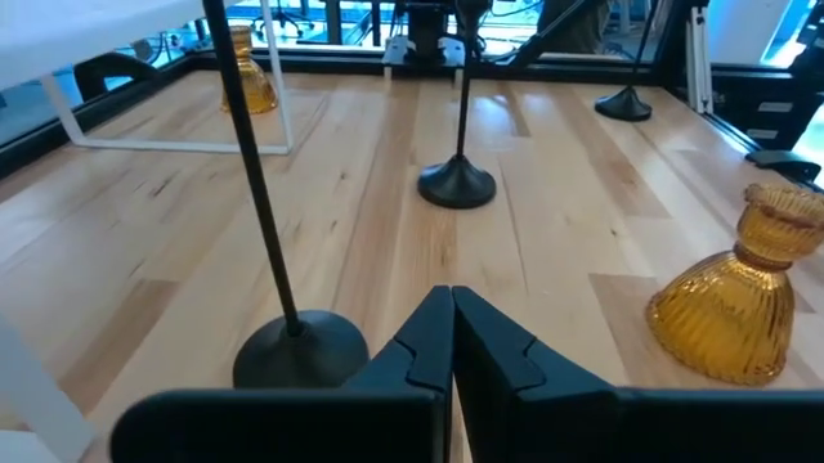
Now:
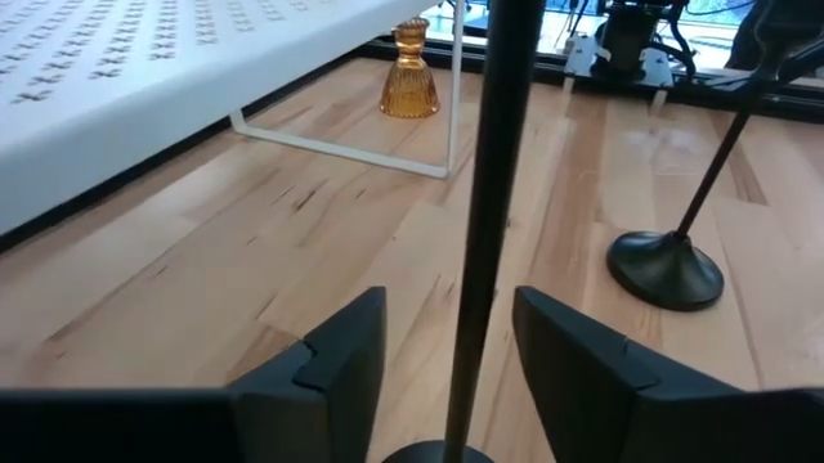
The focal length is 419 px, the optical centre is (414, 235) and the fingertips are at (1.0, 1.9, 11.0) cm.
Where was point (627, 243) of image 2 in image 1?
[430, 171]
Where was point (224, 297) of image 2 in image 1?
[94, 269]
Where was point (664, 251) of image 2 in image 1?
[453, 168]
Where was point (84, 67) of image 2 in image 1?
out of view
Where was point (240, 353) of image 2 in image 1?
[119, 302]
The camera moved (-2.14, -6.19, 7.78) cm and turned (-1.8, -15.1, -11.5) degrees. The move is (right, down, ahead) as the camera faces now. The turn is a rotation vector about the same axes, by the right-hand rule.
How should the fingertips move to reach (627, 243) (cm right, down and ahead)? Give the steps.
Match in image 1: (430, 171)
Lens distortion: small
With the camera's turn undone = (430, 171) rotated by (1.8, 15.1, 11.5) degrees = (559, 170)
Parallax in y = 170 − 243 = -73 px
Pixels from centre = 170 − 235 = -65 px
Depth = (focal length × move down − pixels from centre × move ahead) / parallax = (419 × (-6.19) − (-65) × 7.78) / (-73) = (-2593.61 − (-505.7)) / (-73) = -2087.91 / (-73) = 28.6 cm
Right of the camera = (x − centre x) × depth / focal length = (627 − 414) × 28.6 / 419 = 14.5 cm
Down from the camera = (y − centre y) × depth / focal length = (243 − 235) × 28.6 / 419 = 0.5 cm
Offset = (right, down, depth) − fingertips = (14.5, 0.5, 28.6) − (1.0, 1.9, 11.0) = (13.5, -1.4, 17.6) cm
Is that point where the fingertips would close? no
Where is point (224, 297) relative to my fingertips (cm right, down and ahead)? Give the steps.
Match in image 1: (94, 269)
Lens distortion: small
With the camera's turn undone = (94, 269) rotated by (1.8, 15.1, 11.5) degrees = (243, 207)
Parallax in y = 207 − 297 = -90 px
Pixels from centre = 207 − 235 = -28 px
Depth = (focal length × move down − pixels from centre × move ahead) / parallax = (419 × (-6.19) − (-28) × 7.78) / (-90) = (-2593.61 − (-217.84)) / (-90) = -2375.77 / (-90) = 26.4 cm
Right of the camera = (x − centre x) × depth / focal length = (224 − 414) × 26.4 / 419 = -12.0 cm
Down from the camera = (y − centre y) × depth / focal length = (297 − 235) × 26.4 / 419 = 3.9 cm
Offset = (right, down, depth) − fingertips = (-12.0, 3.9, 26.4) − (1.0, 1.9, 11.0) = (-13.0, 2.0, 15.4) cm
Is that point where the fingertips would close? no
